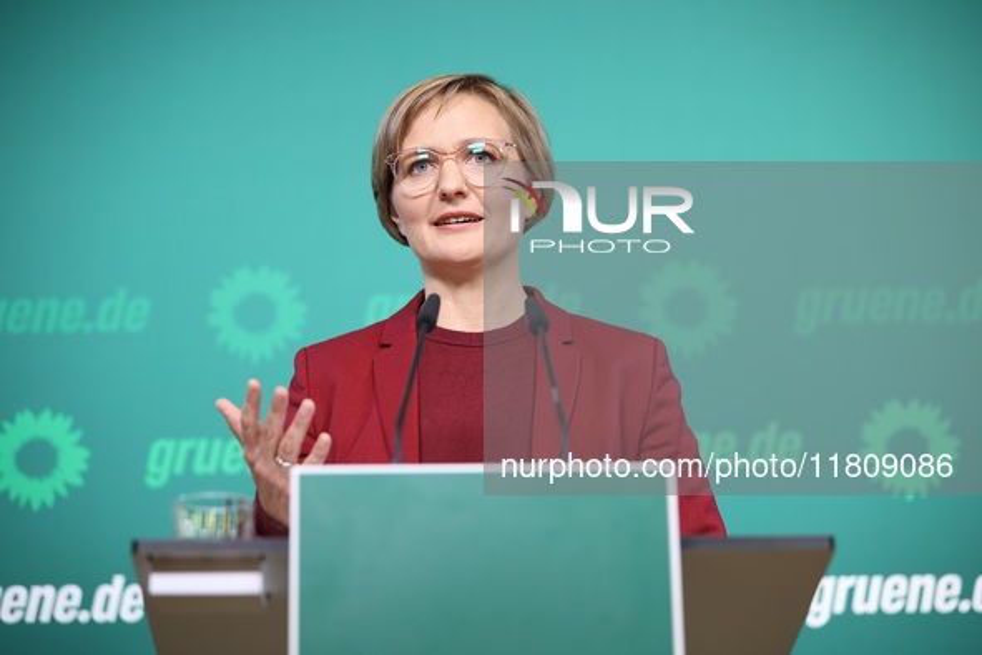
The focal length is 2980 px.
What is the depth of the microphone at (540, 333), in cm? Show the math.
Opposite edges: (526, 289), (568, 459)
Physical span across the view ≈ 14.9 cm
Apparent span = √((568 - 526)² + (459 - 289)²) = 175 px
Distance = focal length × physical span / apparent span = 2980 × 14.9 / 175 = 253.7 cm
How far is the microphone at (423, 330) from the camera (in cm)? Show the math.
Opposite edges: (433, 293), (395, 463)
Physical span across the view ≈ 15.2 cm
Apparent span = √((433 - 395)² + (463 - 293)²) = 174 px
Distance = focal length × physical span / apparent span = 2980 × 15.2 / 174 = 260.3 cm
